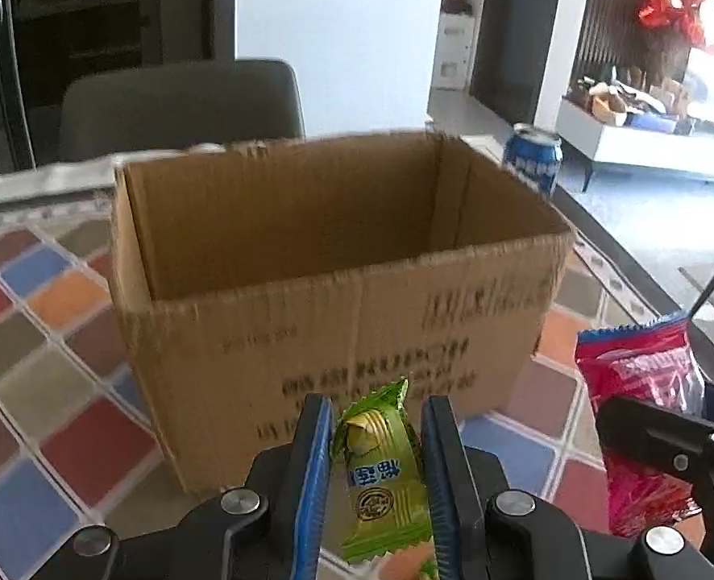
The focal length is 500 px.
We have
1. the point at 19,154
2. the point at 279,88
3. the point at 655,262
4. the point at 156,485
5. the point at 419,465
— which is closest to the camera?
the point at 419,465

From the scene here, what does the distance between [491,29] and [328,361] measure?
361.3 centimetres

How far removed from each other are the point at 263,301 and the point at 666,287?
1993 mm

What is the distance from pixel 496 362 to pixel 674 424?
0.557 ft

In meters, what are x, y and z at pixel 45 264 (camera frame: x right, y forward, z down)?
(-0.320, 0.436, -0.025)

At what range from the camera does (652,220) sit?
2.153 m

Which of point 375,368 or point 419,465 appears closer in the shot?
point 419,465

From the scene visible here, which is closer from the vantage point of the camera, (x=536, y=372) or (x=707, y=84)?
(x=536, y=372)

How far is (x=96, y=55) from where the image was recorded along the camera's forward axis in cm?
264.8

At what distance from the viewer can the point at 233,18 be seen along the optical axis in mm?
1184

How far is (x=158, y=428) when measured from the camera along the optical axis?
0.722ft

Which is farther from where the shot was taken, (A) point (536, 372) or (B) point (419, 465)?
(A) point (536, 372)

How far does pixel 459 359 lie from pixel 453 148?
15.8 cm

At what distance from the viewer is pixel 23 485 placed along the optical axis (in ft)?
0.837

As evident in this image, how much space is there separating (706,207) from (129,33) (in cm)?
372.0

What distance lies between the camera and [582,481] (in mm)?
292

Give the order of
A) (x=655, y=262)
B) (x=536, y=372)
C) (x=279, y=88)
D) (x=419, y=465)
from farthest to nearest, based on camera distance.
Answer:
(x=655, y=262), (x=279, y=88), (x=536, y=372), (x=419, y=465)

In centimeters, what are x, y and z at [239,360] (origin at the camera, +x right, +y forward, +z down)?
(-5.1, 21.0, 3.1)

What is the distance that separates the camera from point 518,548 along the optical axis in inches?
2.68

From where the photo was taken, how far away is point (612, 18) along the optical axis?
207.0 centimetres

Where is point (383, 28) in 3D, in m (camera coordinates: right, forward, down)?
(0.071, 1.306, -0.764)

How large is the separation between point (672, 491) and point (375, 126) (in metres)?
1.501

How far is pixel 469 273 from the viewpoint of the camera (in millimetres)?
228
